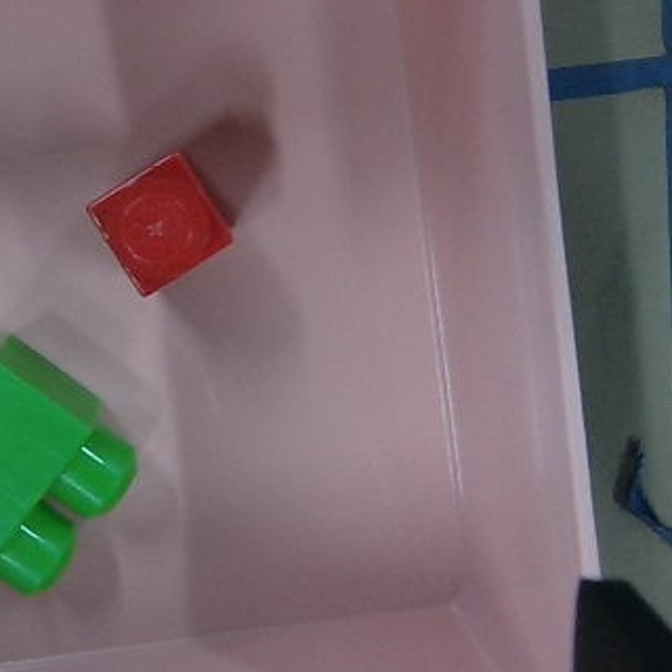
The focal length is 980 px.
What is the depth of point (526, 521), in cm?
25.6
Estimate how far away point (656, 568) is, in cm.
32.7
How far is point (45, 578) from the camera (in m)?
0.30
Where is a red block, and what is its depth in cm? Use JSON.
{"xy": [160, 221], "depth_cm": 28.3}
